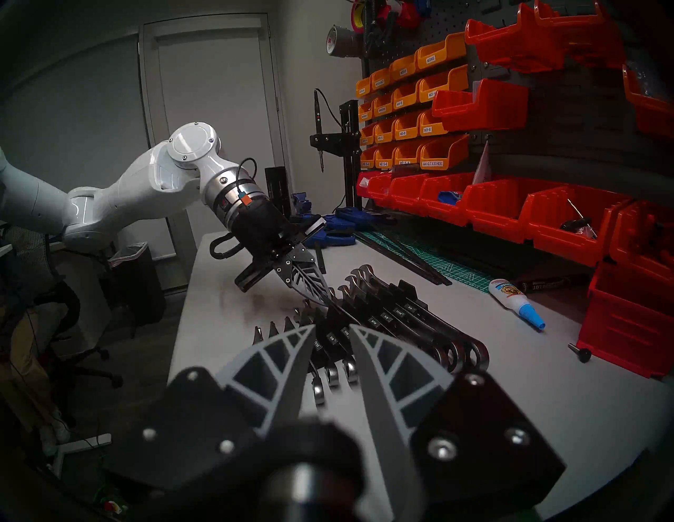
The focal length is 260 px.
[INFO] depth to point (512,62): 321mm
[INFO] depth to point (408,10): 518mm
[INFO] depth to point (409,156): 672mm
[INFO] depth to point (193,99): 1883mm
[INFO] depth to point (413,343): 267mm
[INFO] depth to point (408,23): 543mm
